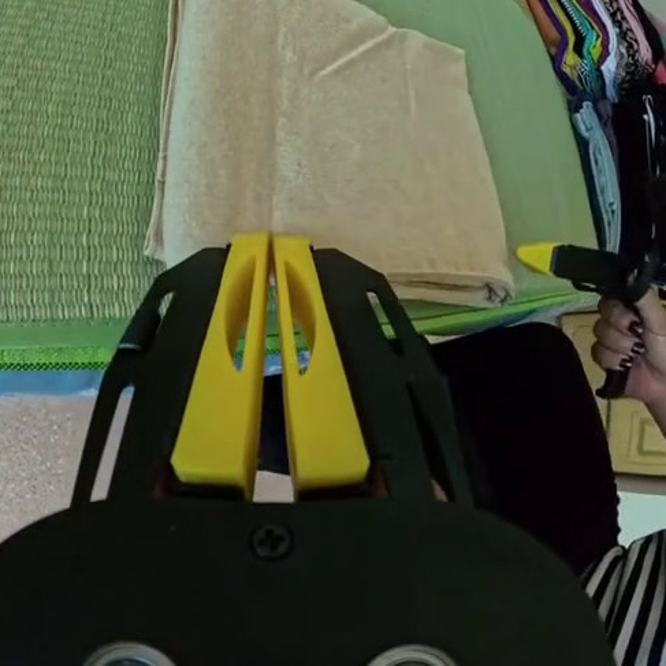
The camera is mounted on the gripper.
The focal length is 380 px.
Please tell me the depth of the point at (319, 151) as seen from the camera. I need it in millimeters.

approx. 249 millimeters

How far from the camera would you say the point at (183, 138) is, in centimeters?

approx. 18.7 centimeters

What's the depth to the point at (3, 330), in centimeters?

approx. 14.9 centimeters

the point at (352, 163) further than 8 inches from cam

yes

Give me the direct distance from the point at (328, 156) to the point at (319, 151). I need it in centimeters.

approx. 0.9 centimeters

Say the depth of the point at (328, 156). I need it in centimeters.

approx. 25.4 centimeters

